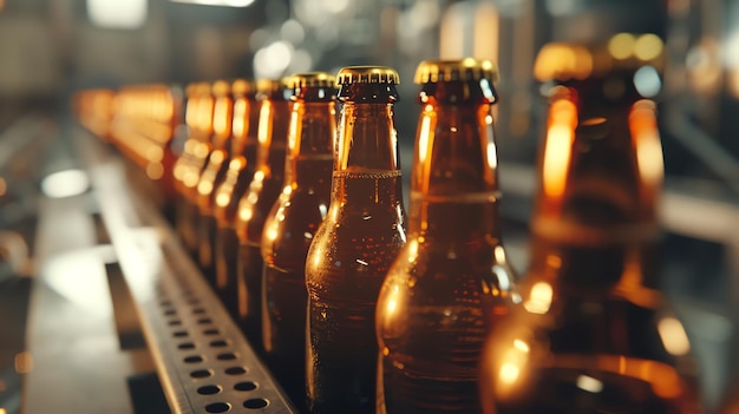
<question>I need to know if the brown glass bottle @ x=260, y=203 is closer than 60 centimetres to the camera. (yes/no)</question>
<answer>no</answer>
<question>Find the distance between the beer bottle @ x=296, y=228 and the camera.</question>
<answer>75.8 centimetres</answer>
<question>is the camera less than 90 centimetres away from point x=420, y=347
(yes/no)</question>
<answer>yes</answer>
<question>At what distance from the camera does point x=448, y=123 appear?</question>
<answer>57.8 centimetres</answer>
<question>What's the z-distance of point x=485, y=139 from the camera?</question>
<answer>57.7 centimetres</answer>
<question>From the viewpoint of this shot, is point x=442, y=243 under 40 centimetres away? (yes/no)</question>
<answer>no</answer>
